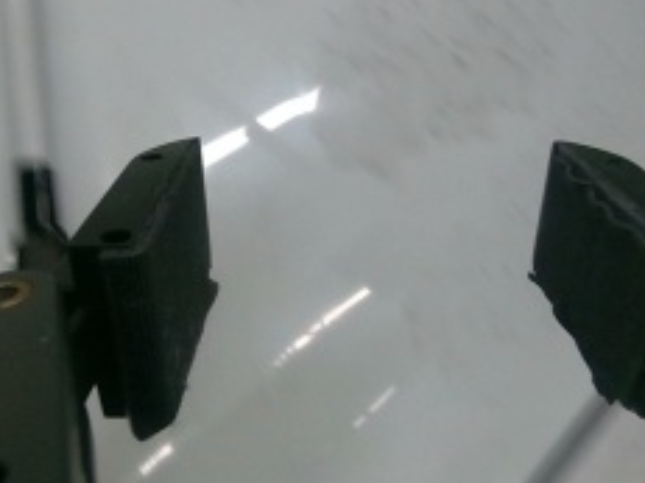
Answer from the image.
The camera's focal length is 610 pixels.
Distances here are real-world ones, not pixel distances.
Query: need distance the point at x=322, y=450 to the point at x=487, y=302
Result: 9.2 cm
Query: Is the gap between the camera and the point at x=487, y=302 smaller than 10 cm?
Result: nope
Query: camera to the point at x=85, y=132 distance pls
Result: 18.7 cm
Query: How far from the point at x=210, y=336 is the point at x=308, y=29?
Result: 12.0 cm
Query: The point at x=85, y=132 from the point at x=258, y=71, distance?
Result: 6.4 cm
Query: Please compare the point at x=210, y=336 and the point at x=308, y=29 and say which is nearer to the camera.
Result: the point at x=210, y=336
